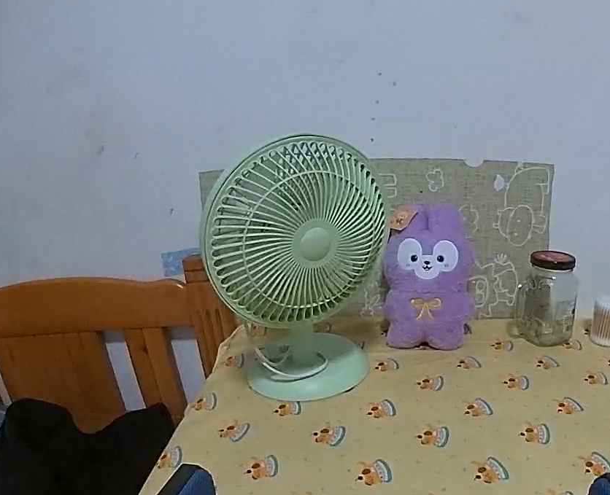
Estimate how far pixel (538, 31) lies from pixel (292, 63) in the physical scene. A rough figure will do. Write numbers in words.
Forty centimetres

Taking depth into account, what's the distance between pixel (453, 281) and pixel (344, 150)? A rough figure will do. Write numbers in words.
Twenty-eight centimetres

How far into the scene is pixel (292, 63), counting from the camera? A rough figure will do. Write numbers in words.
Sixty-nine centimetres

